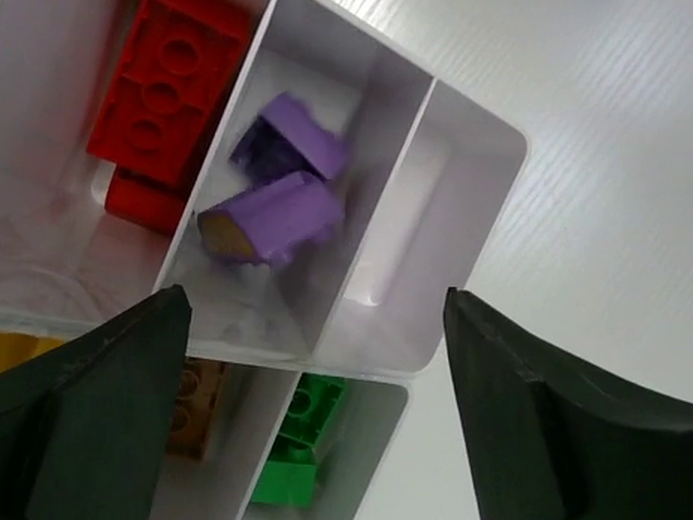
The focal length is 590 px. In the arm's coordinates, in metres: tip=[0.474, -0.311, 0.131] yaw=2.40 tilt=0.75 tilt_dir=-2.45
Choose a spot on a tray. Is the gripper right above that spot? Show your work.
Tray: pixel (477, 190)
Spot straight below the gripper: (299, 259)
Gap right in the picture ≈ 0.070 m
Gap up in the picture ≈ 0.023 m
Picture right, in the arm's axes = (cos(yaw), sin(yaw)) = (cos(2.40), sin(2.40)) = (-0.737, 0.675)
Picture up, in the arm's axes = (-sin(yaw), cos(yaw)) = (-0.675, -0.737)
Move = gap right · picture right + gap up · picture up = 0.070 · (-0.737, 0.675) + 0.023 · (-0.675, -0.737) = (-0.067, 0.030) m
New position = tip + move = (0.474, -0.311) + (-0.067, 0.030) = (0.407, -0.281) m
Length of the move = √((-0.067)² + 0.030²) = 0.073 m
Lined up (within 0.02 m)? 0.073 ≥ 0.02, so no
